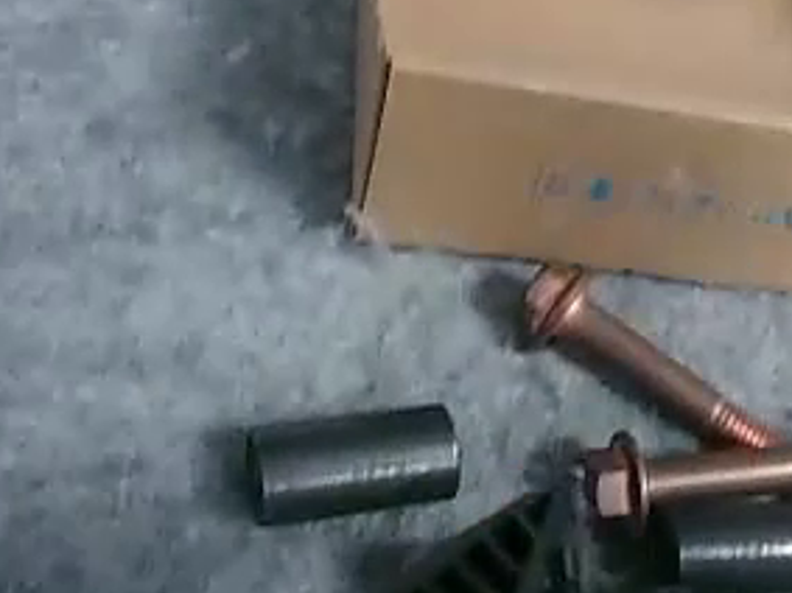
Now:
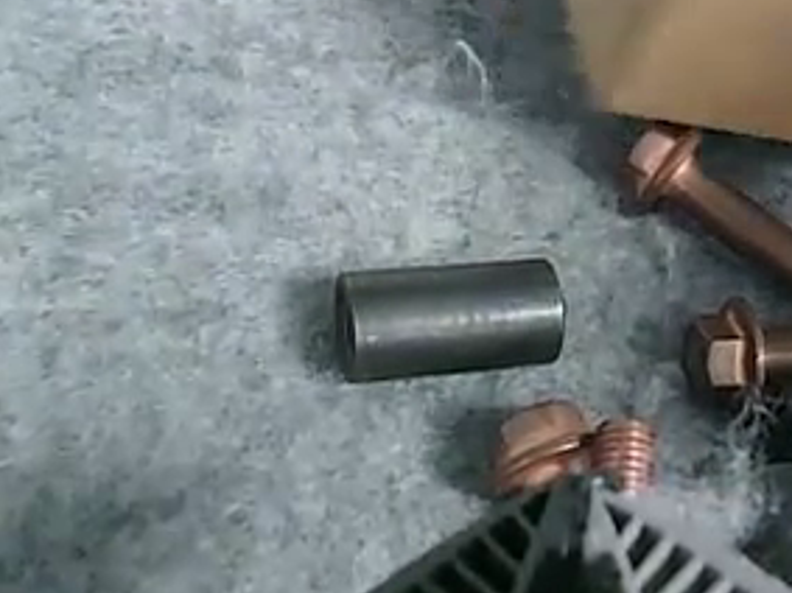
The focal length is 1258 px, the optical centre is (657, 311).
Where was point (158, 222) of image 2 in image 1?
[79, 383]
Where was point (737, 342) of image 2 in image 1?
[623, 474]
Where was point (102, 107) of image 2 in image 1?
[26, 276]
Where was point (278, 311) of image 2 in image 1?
[192, 463]
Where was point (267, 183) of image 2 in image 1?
[182, 340]
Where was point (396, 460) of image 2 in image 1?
out of view
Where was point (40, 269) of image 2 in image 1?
out of view
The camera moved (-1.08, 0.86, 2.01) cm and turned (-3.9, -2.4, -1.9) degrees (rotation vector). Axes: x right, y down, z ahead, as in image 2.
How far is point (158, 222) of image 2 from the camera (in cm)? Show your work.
Match in image 1: (79, 383)
Lens distortion: small
With the camera's turn undone = (79, 383) rotated by (3.9, 2.4, 1.9) degrees = (142, 279)
Parallax in y = 279 - 222 = 57 px
Pixels from centre = 279 - 311 = -32 px
Depth = (focal length * move down - pixels from centre * move ahead) / parallax = (1258 * 0.86 - (-32) * 2.01) / 57 = (1081.88 - (-64.32)) / 57 = 1146.2 / 57 = 20.1 cm
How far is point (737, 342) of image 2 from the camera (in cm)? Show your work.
Match in image 1: (623, 474)
Lens distortion: small
With the camera's turn undone = (623, 474) rotated by (3.9, 2.4, 1.9) degrees = (672, 387)
Parallax in x = 672 - 737 = -65 px
Pixels from centre = 672 - 657 = 15 px
Depth = (focal length * move right - pixels from centre * move ahead) / parallax = (1258 * (-1.08) - 15 * 2.01) / (-65) = (-1358.64 - 30.15) / (-65) = -1388.79 / (-65) = 21.4 cm
